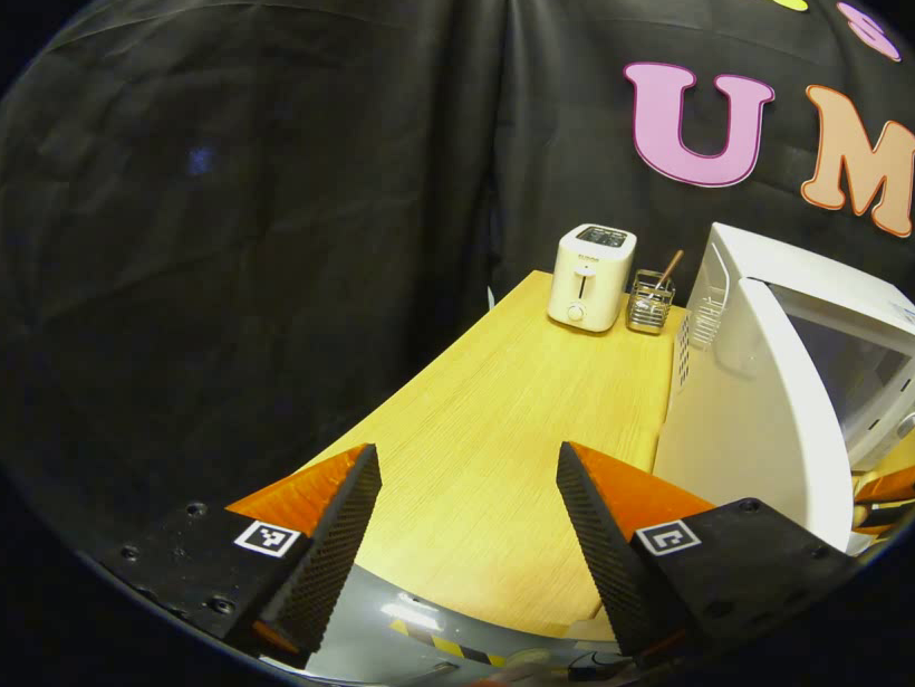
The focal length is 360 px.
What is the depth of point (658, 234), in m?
0.703
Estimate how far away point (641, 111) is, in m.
0.609
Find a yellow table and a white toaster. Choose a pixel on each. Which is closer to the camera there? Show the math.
Yellow table: pixel (493, 435), depth ~ 38.4 cm
White toaster: pixel (591, 277), depth ~ 56.0 cm
Comparison: 38.4 < 56.0
Closer to the camera: yellow table
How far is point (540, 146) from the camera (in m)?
0.749
